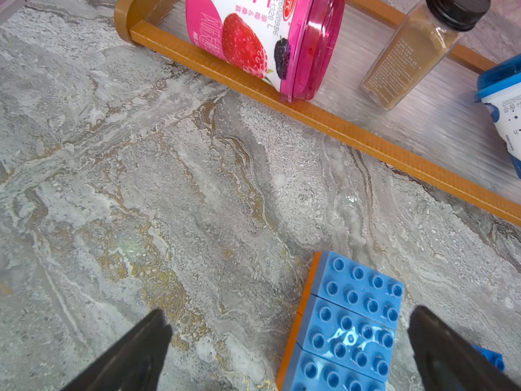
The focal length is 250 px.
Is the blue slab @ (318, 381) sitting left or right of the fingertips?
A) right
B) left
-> A)
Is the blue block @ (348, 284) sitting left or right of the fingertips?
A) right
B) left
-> A)
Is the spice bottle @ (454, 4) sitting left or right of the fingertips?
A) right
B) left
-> A)
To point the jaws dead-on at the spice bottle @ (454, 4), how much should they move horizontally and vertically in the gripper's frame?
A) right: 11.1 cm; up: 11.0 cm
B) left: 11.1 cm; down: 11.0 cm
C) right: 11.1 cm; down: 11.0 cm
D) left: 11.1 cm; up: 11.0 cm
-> A)
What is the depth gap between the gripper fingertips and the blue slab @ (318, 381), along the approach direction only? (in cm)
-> 2.5 cm
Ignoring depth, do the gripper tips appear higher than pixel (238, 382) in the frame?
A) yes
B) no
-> A)
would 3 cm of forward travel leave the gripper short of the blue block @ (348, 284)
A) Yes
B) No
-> A)
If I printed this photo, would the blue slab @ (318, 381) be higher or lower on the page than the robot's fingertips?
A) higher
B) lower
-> B)
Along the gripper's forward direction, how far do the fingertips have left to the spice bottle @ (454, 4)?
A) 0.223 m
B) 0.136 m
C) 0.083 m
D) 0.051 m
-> B)
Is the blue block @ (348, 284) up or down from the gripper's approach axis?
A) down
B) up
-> A)
